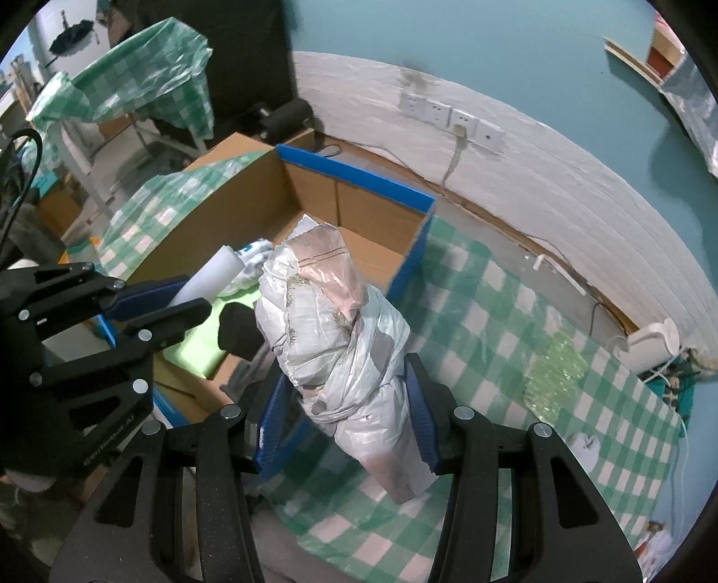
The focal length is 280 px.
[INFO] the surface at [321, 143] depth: 1.073 metres
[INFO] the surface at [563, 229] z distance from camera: 0.648 metres
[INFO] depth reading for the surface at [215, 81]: 0.643 metres
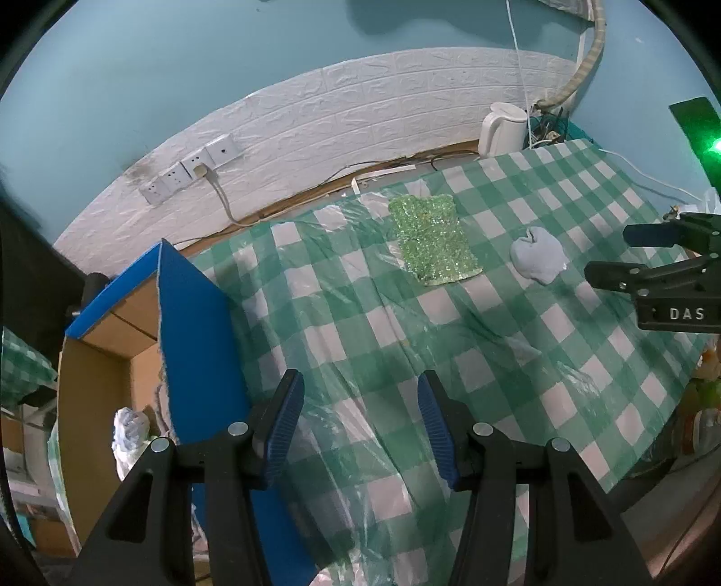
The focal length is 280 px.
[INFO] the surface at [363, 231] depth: 0.289 metres
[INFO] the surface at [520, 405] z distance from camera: 0.198 metres
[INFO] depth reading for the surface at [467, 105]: 0.689 metres
